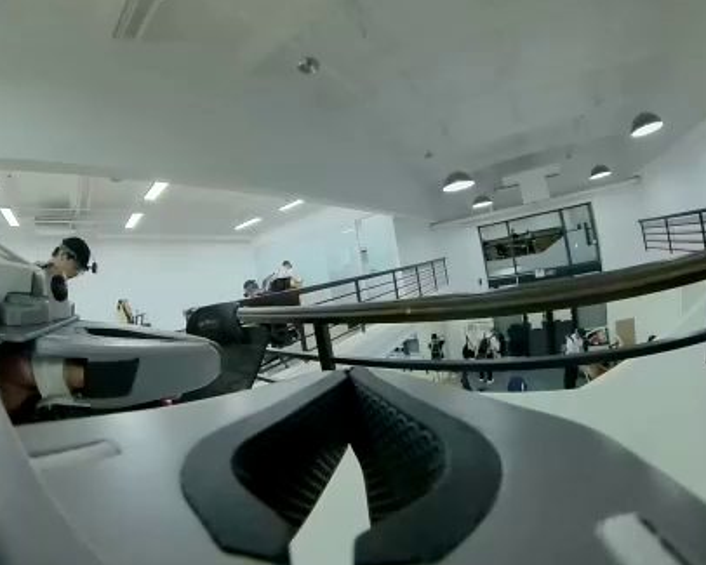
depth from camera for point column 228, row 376 around 101.8 centimeters
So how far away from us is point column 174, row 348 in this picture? around 12.6 centimeters
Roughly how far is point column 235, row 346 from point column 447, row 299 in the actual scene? around 87.7 centimeters
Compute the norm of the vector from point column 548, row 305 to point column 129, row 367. around 85.4 centimeters
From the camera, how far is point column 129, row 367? around 10.6 centimeters
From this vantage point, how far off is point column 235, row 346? around 108.4 centimeters
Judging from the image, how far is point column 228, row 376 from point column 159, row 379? around 104.7 centimeters
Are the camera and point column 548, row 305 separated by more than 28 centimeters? yes
